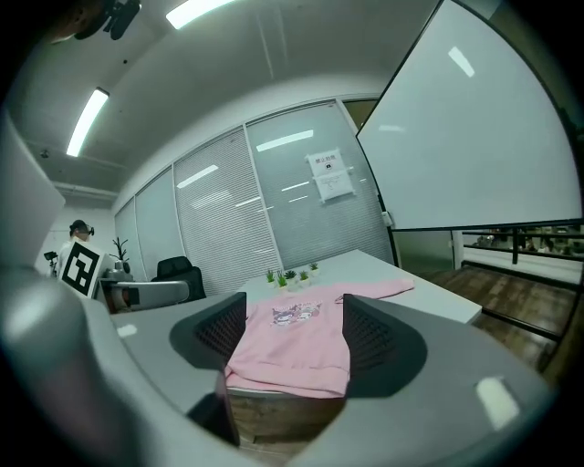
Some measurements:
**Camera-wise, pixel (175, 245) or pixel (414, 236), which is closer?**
Pixel (414, 236)

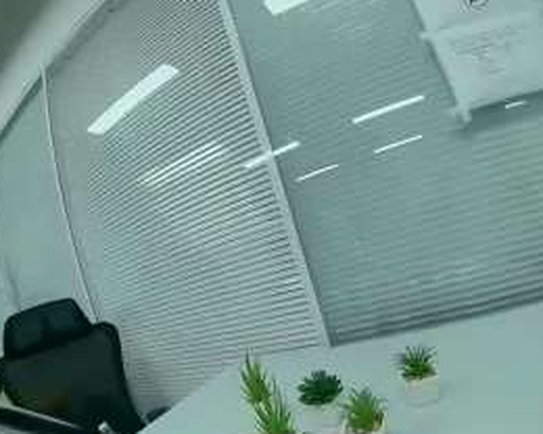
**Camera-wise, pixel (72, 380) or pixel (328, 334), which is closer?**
Pixel (328, 334)

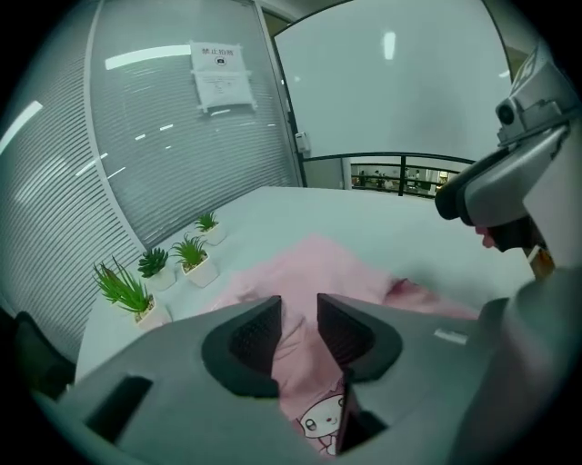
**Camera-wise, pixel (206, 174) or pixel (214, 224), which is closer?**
Pixel (214, 224)

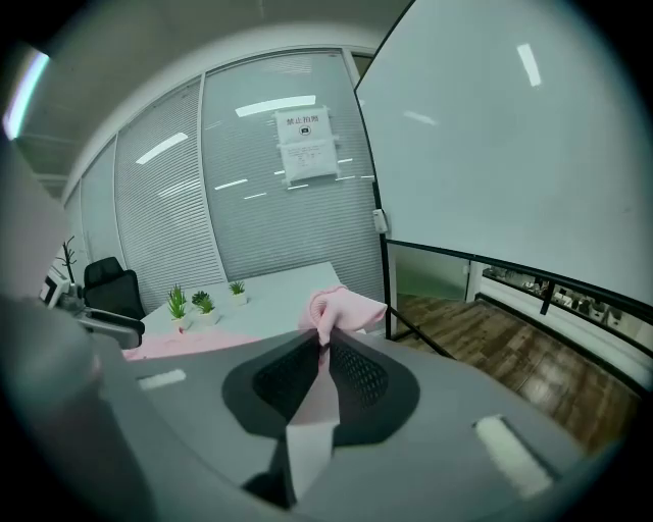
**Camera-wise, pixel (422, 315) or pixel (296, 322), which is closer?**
Pixel (296, 322)

